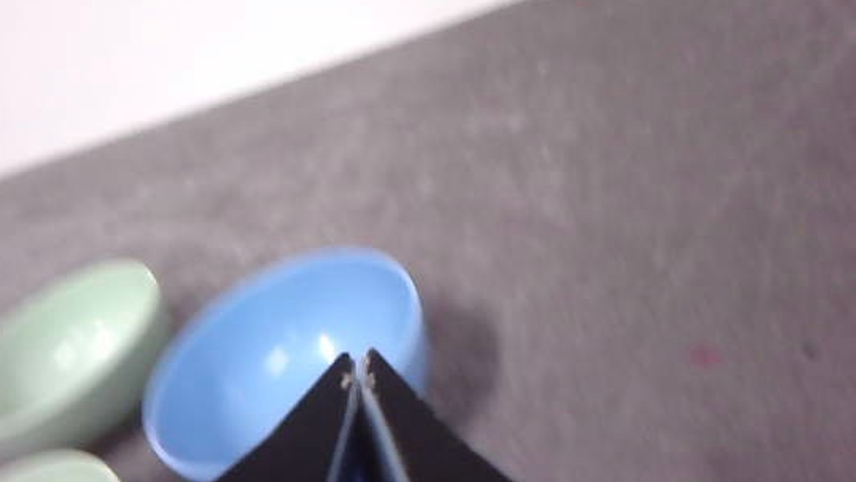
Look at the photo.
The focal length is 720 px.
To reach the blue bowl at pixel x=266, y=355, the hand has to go left.
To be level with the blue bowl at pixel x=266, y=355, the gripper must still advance 8.6 inches.
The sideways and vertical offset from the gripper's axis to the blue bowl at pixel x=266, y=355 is 1.9 inches to the left and 5.0 inches down.
